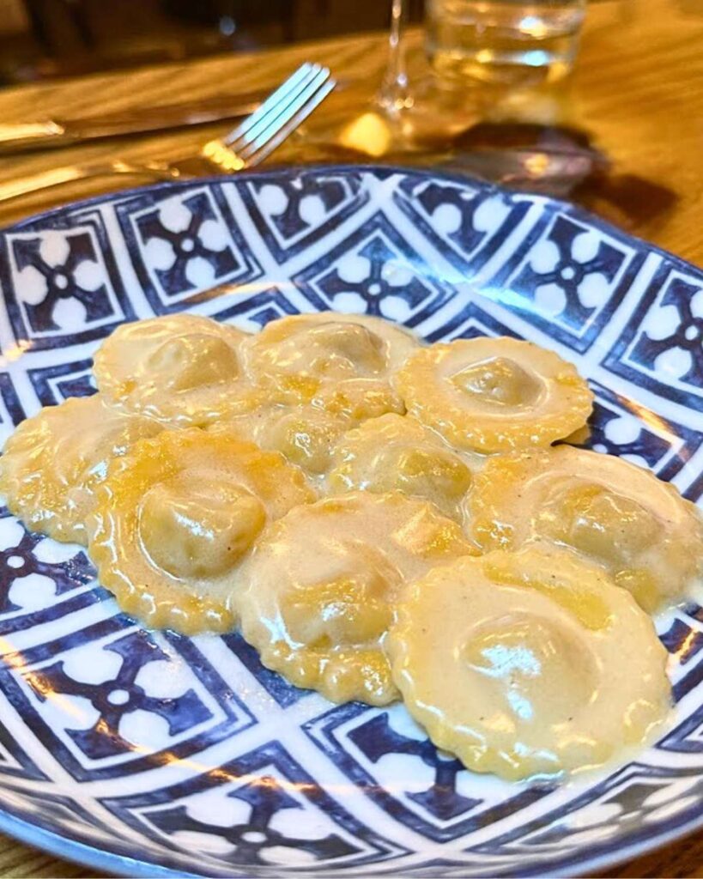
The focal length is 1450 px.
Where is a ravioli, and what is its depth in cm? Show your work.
Pixel: (529, 663)
Opposite edges: (390, 632), (669, 695)
Span in the image = √((669 - 390)² + (695 - 632)²) = 286 px
Actual span ≈ 6.9 cm
Distance from the camera = focal length × actual span / span in the image = 1450 × 6.9 / 286 = 35.0 cm
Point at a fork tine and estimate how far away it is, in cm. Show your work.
Pixel: (278, 108)
Opposite edges: (231, 147), (326, 68)
Span in the image = √((326 - 231)² + (147 - 68)²) = 124 px
Actual span ≈ 4.5 cm
Distance from the camera = focal length × actual span / span in the image = 1450 × 4.5 / 124 = 52.6 cm
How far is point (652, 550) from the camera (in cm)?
37.6
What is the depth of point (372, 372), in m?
0.432
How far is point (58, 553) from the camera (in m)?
0.388
